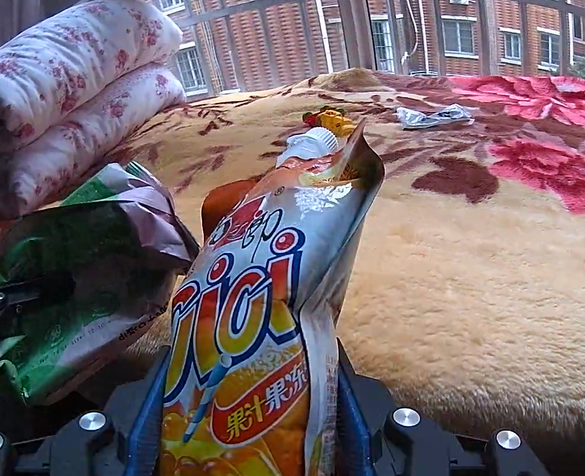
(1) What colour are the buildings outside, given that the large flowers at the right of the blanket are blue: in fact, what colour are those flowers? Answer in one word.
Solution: Pink
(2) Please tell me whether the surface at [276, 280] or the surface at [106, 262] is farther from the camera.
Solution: The surface at [106, 262], it's more distant.
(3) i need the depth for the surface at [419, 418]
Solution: Around 3 in.
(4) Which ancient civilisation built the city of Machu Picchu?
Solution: The Inca civilisation built Machu Picchu.
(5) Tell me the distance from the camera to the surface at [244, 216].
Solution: Roughly 4 in.
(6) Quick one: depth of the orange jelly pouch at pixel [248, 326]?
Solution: About 3 in from the camera.
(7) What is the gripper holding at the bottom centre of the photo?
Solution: It is holding an orange and white pouch with the word Cici on it.
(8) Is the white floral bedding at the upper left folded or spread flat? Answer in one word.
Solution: Folded
